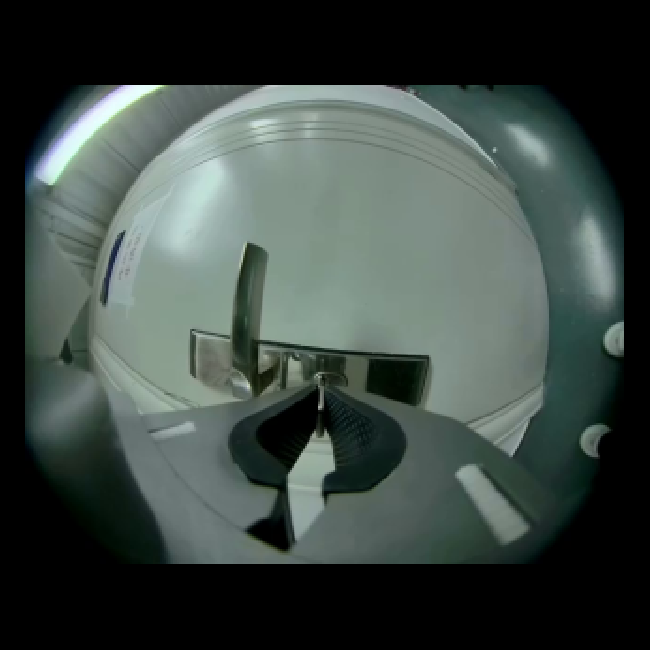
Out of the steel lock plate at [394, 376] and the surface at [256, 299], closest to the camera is the surface at [256, 299].
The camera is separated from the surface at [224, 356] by 0.150 metres.
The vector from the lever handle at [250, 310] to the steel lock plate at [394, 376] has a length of 0.174 metres.
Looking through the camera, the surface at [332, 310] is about 0.166 metres away.
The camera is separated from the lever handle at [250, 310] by 0.109 metres.
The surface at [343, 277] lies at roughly 0.168 metres from the camera.
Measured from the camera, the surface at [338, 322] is 0.166 metres away.
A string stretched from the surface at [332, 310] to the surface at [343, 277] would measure 0.043 metres.
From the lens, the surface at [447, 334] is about 0.168 metres away.
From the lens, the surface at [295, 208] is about 0.173 metres away.
